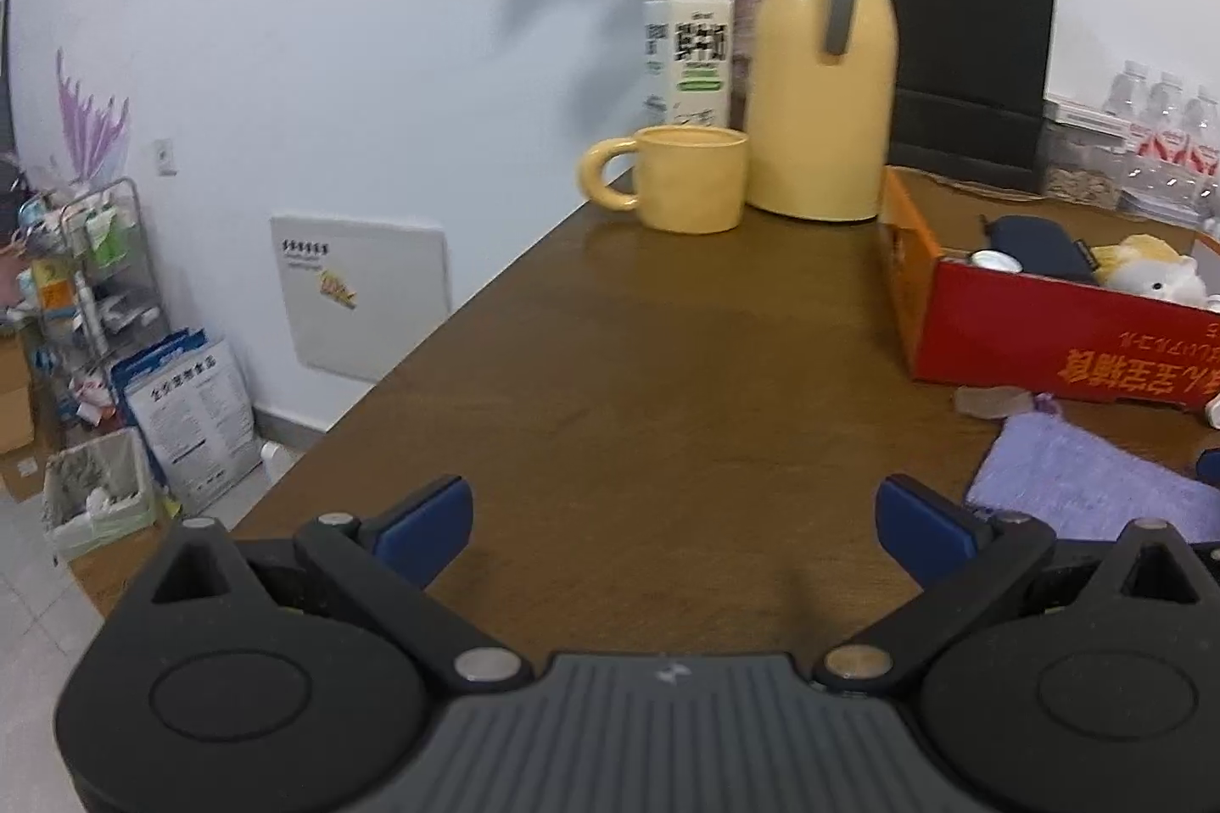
If the camera turned toward the yellow jug and badly overshot, from which edge of the view would the yellow jug leave, right or left?
left
Suppose the yellow jug gets bumped leftward in the photo. Does that move it toward the centre?
yes
